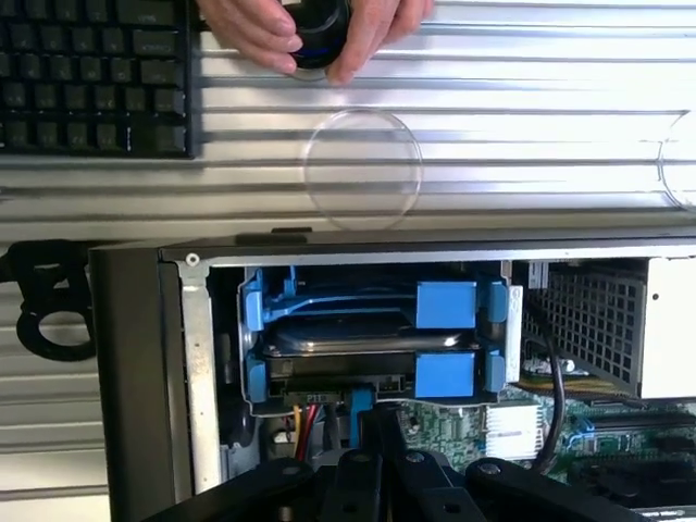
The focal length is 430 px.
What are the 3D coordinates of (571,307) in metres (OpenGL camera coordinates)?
(0.125, -0.023, -0.237)

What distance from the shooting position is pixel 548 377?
10.28 inches

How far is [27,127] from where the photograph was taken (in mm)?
286

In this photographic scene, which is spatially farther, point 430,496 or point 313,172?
point 313,172

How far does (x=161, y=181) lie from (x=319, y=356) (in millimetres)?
217

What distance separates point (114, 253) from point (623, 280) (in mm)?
219

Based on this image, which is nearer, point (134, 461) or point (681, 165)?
point (134, 461)

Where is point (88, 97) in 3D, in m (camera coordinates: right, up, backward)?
(-0.176, 0.115, -0.288)

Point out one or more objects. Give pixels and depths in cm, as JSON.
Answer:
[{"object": "bench", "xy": [521, 98], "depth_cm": 34.1}, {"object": "disk", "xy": [359, 340], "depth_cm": 19.6}, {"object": "keyboard", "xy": [94, 70], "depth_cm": 28.5}]

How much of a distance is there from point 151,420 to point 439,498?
5.10 inches

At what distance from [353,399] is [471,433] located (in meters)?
0.205

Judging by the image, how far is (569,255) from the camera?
6.86 inches

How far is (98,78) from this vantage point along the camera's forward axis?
285 millimetres

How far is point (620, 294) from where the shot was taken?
0.198 meters

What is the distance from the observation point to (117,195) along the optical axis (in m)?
0.328

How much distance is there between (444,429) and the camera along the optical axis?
33.9cm

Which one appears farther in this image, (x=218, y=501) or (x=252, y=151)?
(x=252, y=151)

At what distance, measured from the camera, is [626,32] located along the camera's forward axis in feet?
1.120
